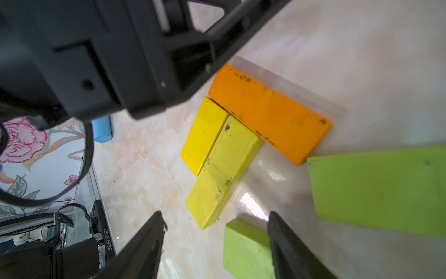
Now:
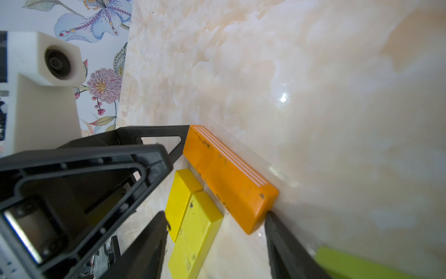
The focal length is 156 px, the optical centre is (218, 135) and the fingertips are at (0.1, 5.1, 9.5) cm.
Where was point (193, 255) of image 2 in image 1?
[227, 180]
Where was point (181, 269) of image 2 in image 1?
[207, 201]
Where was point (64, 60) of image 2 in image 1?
out of view
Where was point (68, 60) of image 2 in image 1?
out of view
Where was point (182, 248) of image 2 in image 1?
[209, 179]
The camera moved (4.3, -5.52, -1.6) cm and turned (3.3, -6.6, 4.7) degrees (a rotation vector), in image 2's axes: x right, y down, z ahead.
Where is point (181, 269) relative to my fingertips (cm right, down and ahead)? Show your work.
In image 1: (207, 201)
Lens distortion: small, but non-square pixels can throw off triangulation
Depth: about 14.1 cm
Right of the camera: about -3.4 cm
Down from the camera: about 11.3 cm
Offset = (right, down, depth) - fingertips = (-3.4, 11.3, 14.1) - (0.1, 5.1, 9.5) = (-3.5, 6.2, 4.6) cm
Between the fingers? no
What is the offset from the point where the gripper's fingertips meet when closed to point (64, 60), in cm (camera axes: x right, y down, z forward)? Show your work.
In image 1: out of view, so can't triangulate
Depth: about 10.4 cm
Right of the camera: about -10.3 cm
Down from the camera: about -4.7 cm
Offset = (right, down, depth) - fingertips = (-10.3, -4.7, 10.4) - (0.1, 5.1, 9.5) = (-10.4, -9.8, 0.9) cm
Between the fingers? no
